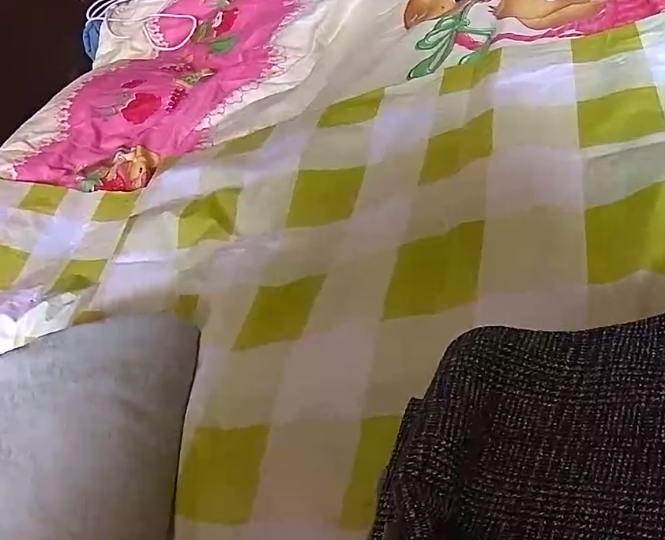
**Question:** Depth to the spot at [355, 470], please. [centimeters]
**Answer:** 25.3

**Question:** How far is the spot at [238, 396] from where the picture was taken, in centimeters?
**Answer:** 33.1

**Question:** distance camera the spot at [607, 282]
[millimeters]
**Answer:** 241

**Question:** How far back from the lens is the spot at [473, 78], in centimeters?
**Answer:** 44.1

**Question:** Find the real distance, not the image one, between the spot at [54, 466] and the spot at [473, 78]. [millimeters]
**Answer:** 402

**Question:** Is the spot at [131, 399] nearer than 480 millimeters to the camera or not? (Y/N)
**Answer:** Y

